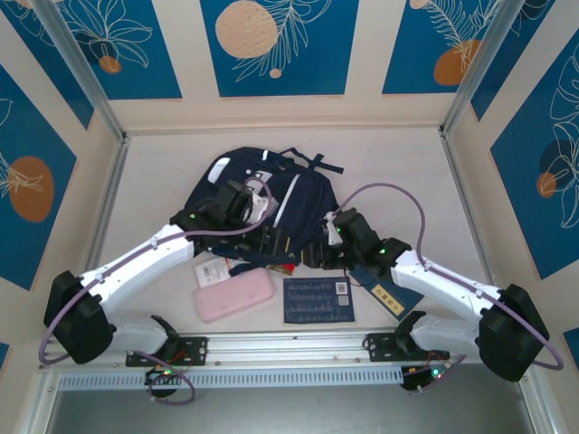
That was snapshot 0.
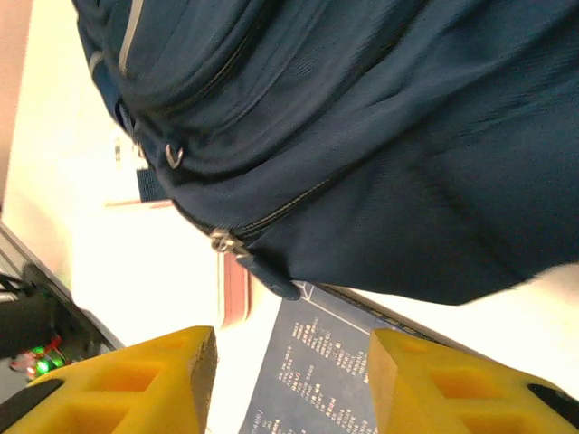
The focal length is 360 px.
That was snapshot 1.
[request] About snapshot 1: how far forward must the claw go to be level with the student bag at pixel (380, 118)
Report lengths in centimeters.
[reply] 1.0 cm
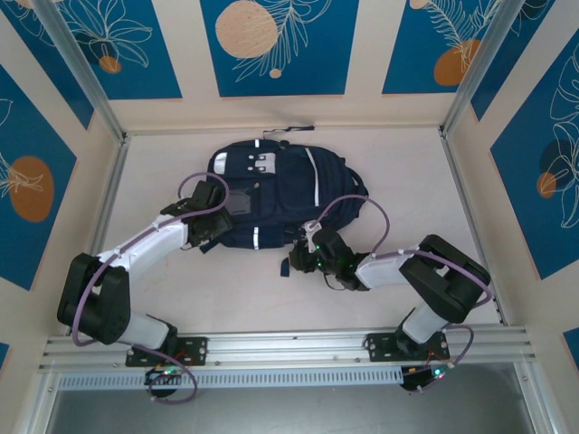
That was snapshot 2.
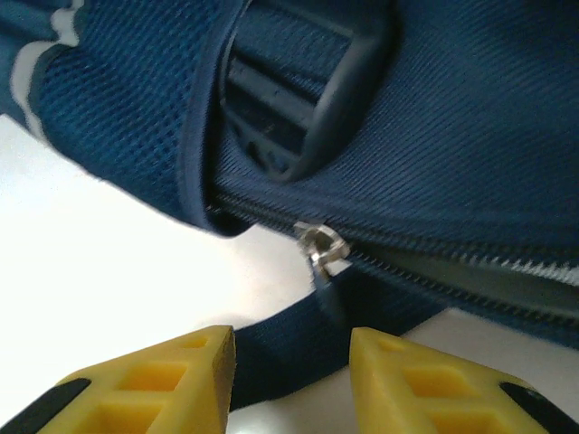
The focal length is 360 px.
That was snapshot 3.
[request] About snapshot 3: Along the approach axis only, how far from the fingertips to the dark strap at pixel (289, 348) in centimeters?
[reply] 0.9 cm
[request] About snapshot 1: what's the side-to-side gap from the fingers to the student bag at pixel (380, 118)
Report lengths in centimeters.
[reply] Right: 1.9 cm
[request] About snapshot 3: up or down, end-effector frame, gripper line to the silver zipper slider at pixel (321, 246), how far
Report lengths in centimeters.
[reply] Up: 3.1 cm
